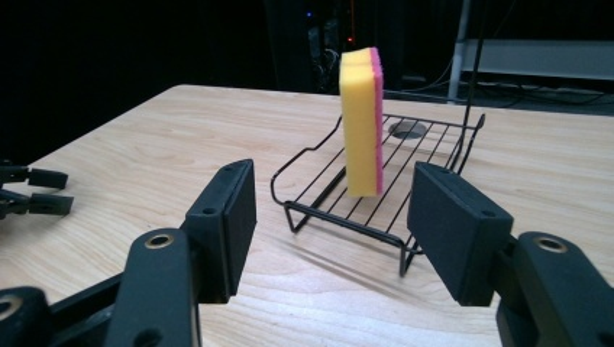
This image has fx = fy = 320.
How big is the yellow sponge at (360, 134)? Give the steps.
Physical size: about 12.3 cm
Edge pixels: (360, 49), (360, 195)
Size in the image = 195 - 49 = 146 px
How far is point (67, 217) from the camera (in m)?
0.383
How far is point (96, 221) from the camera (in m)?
0.367
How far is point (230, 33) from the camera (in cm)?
141.5
